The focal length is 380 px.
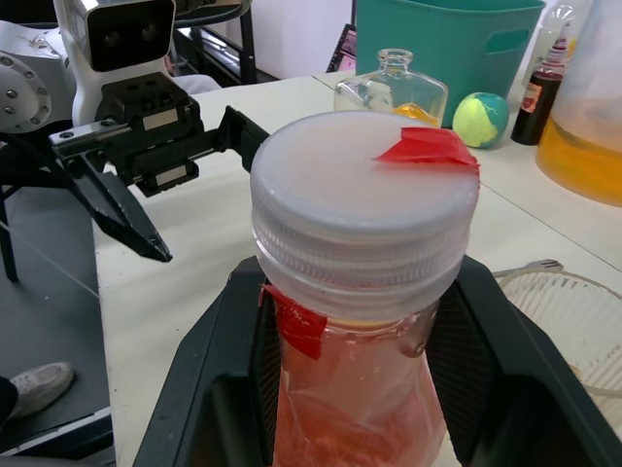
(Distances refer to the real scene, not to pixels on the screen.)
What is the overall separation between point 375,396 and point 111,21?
182 mm

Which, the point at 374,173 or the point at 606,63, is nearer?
the point at 374,173

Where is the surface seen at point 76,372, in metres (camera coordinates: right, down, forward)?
(-0.612, 0.373, 0.968)

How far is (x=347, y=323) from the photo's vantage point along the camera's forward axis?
6.3 centimetres

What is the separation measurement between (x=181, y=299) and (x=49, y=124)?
0.14m

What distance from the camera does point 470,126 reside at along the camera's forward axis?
45.7 centimetres

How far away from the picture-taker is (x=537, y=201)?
0.41 meters

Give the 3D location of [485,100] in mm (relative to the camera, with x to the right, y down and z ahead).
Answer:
(209, -153, 450)

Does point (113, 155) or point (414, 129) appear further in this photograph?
point (113, 155)

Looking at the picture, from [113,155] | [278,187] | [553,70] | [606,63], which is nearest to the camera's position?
[278,187]

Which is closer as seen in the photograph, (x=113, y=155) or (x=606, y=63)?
(x=113, y=155)

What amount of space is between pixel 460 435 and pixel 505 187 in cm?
41.6

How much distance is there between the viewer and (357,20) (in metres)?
0.54

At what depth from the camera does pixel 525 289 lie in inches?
7.52

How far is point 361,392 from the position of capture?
0.08 m

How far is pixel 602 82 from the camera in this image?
0.35 meters

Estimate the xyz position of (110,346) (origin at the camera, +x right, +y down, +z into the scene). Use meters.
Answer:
(-0.133, 0.078, 0.248)

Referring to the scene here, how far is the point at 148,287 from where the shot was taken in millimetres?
290

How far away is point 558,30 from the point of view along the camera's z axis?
1.675 feet

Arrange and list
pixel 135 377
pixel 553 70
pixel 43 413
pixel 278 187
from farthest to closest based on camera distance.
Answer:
1. pixel 43 413
2. pixel 553 70
3. pixel 135 377
4. pixel 278 187

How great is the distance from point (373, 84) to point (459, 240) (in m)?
0.30

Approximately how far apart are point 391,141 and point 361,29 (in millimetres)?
544

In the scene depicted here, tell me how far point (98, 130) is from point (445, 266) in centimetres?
18.2
